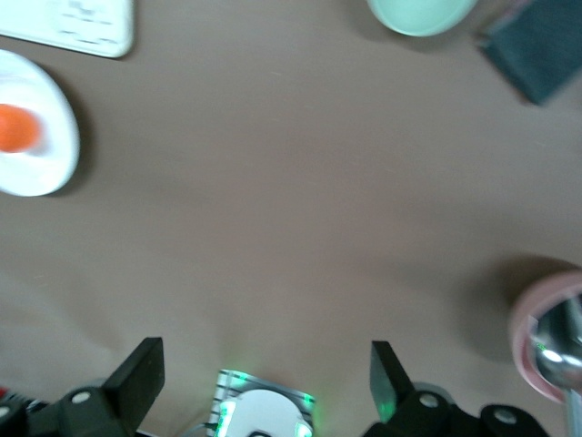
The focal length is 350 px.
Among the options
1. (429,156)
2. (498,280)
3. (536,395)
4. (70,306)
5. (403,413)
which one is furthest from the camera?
(70,306)

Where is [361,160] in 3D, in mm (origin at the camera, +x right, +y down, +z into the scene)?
(99, -87, 515)

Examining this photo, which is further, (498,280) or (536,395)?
(536,395)

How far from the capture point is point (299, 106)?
0.504m

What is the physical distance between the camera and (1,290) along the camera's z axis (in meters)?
0.716

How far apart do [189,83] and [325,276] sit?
36.7 cm

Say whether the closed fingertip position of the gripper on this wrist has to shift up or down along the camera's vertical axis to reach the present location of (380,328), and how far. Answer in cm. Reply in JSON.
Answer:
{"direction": "down", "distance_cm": 12.6}

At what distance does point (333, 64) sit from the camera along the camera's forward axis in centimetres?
47.8

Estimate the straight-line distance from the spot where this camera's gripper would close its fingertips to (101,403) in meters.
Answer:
0.075

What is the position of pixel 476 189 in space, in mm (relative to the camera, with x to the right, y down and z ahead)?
(263, -43, 503)

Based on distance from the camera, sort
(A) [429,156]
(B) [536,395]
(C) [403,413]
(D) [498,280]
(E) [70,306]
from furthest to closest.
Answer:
1. (E) [70,306]
2. (B) [536,395]
3. (D) [498,280]
4. (A) [429,156]
5. (C) [403,413]

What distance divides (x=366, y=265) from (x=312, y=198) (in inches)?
5.56

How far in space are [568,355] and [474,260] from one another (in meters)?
0.176

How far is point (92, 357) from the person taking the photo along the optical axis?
740 millimetres

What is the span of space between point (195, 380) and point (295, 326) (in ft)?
0.839

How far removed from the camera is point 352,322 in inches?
23.94

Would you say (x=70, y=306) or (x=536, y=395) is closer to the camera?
(x=536, y=395)

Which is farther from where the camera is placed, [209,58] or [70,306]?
[70,306]

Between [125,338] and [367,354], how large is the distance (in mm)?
479

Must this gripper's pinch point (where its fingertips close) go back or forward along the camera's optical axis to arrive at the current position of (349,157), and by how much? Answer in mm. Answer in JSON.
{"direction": "forward", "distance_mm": 352}

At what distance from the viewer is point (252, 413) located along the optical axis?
651 mm

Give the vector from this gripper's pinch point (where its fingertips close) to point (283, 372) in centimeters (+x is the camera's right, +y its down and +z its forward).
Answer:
(-0.8, 23.0, 50.3)

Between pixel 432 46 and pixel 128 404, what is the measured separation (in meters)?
0.499

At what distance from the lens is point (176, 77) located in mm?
517

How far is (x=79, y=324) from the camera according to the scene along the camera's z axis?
71.3 cm

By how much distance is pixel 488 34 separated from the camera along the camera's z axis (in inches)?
16.47

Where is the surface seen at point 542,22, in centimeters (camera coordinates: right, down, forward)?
(29.3, -23.2, 41.1)
